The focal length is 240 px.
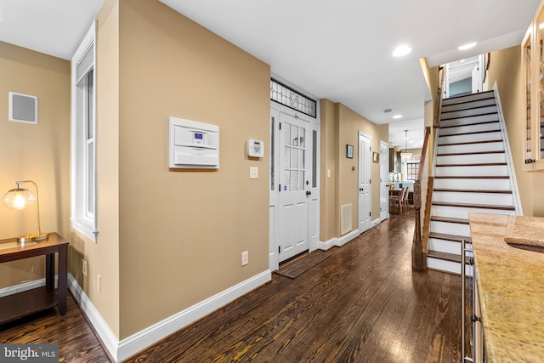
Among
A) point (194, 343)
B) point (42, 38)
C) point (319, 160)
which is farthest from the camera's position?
point (319, 160)

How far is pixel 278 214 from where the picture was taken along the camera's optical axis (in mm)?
3090

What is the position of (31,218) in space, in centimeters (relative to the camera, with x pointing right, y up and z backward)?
(-234, -35, -232)

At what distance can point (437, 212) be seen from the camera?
356 cm

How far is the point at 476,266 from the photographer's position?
859mm

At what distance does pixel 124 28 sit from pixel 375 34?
77.1 inches

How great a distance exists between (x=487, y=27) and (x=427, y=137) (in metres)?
1.68

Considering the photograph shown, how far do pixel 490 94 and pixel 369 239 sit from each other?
392 centimetres

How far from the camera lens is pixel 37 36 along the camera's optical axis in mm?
2078

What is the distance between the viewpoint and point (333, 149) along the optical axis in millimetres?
3998

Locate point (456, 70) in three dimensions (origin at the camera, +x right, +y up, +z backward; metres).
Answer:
(6.20, 3.73, -8.02)

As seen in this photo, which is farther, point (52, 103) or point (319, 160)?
point (319, 160)

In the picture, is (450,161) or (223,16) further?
(450,161)

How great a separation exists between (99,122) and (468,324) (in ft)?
10.6

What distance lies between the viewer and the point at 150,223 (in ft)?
5.57

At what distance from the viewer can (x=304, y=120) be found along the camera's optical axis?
140 inches

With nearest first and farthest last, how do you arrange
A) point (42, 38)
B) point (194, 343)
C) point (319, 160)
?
point (194, 343), point (42, 38), point (319, 160)

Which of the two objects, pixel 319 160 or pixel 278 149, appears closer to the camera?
pixel 278 149

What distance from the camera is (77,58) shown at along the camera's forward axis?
224cm

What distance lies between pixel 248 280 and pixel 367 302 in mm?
1168

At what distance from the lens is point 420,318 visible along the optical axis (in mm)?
2008

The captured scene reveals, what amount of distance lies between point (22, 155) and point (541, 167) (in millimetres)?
3993

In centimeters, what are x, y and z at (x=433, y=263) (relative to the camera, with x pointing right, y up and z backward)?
(202, -104, -301)
